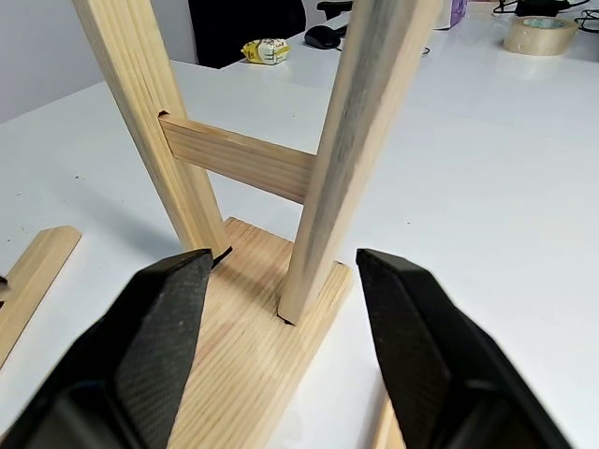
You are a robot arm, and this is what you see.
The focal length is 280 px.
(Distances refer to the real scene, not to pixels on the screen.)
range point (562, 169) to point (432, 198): 0.153 metres
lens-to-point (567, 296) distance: 0.217 metres
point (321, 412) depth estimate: 0.184 metres
